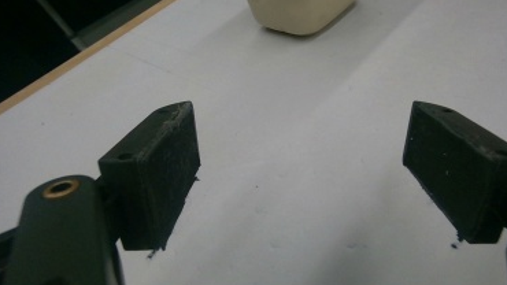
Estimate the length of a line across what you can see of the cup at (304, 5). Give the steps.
Actual size: about 8.7 cm
Edges: (250, 5), (350, 5)
Apparent size = 350 - 250 = 100 px
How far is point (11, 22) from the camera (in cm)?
119.9
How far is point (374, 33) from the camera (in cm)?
23.4
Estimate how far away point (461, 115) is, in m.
0.095
